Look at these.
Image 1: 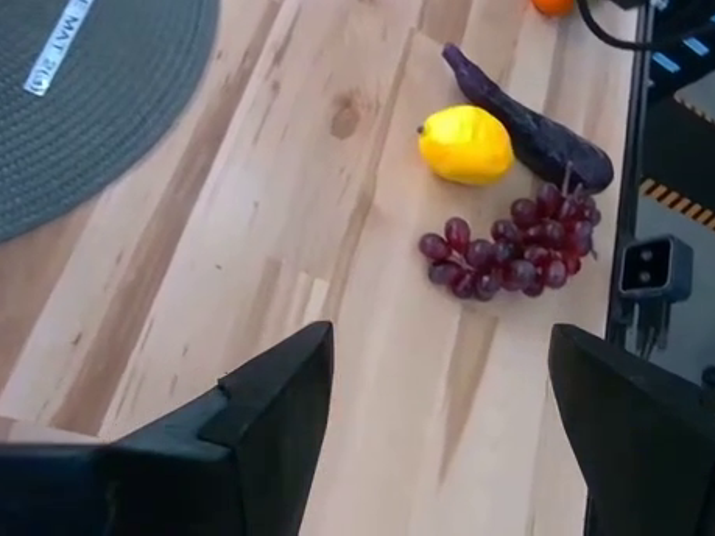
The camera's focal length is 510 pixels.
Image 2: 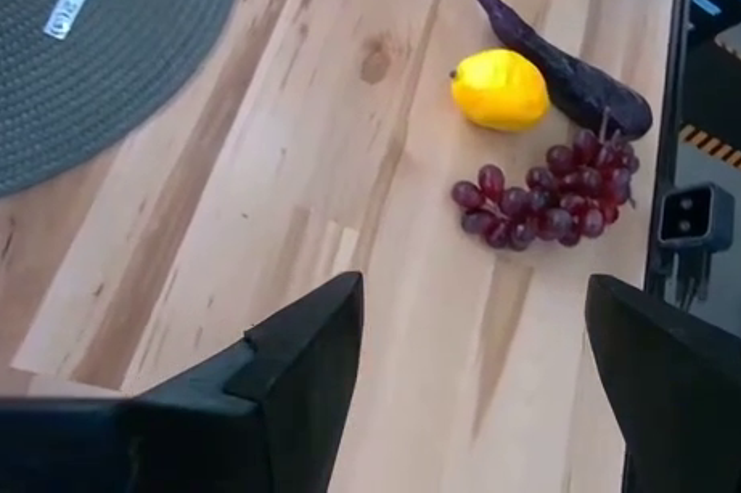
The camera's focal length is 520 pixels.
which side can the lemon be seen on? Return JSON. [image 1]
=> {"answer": "right"}
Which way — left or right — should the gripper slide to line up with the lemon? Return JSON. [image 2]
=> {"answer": "right"}
